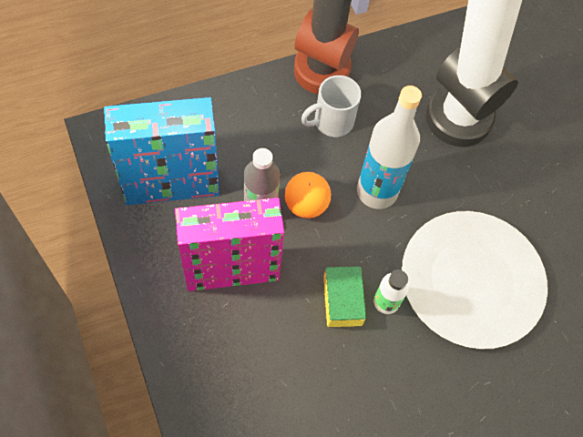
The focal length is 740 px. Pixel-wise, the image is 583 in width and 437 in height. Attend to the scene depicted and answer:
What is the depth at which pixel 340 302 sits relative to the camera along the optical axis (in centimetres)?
120.6

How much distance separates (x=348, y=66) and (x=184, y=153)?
0.42 metres

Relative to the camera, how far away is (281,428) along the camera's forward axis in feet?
3.79

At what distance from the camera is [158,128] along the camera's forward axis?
1.12 m

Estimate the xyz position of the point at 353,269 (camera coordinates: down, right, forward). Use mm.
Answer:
(85, 104, 1233)

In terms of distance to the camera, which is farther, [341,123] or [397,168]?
[341,123]

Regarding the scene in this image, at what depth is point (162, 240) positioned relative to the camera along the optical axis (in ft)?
4.20

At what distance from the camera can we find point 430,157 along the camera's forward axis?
1.39 metres

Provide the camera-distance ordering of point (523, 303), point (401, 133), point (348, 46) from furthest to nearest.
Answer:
point (348, 46) > point (523, 303) > point (401, 133)

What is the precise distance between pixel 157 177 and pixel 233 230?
22.6cm

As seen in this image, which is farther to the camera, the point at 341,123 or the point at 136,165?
the point at 341,123

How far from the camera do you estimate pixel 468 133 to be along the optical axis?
53.97 inches

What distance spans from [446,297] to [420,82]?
450mm

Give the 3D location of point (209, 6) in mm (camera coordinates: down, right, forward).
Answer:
(-768, -296, 2674)

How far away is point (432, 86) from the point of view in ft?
4.77

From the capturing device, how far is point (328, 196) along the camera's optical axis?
1274 mm

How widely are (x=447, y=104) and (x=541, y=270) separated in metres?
0.35
